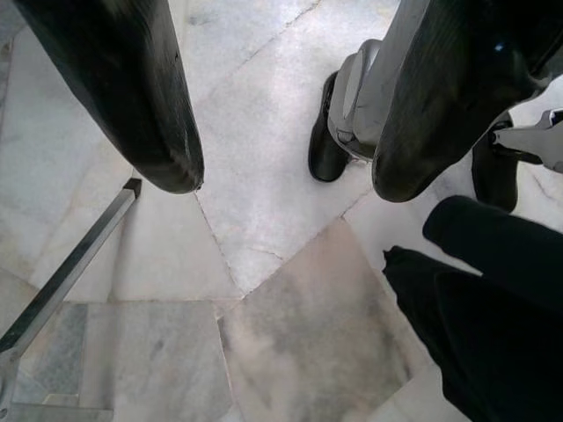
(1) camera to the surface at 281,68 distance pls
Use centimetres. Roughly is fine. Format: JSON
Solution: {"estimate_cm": 62}
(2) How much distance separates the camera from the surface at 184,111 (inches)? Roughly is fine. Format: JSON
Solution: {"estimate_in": 3}
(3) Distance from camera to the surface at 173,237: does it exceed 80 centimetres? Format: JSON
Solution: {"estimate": false}
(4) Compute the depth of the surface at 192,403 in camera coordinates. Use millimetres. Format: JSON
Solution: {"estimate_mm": 633}
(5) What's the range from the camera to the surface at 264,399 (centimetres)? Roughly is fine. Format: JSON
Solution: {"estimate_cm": 63}
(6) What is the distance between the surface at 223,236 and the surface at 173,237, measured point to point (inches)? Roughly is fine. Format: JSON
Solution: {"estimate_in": 4}
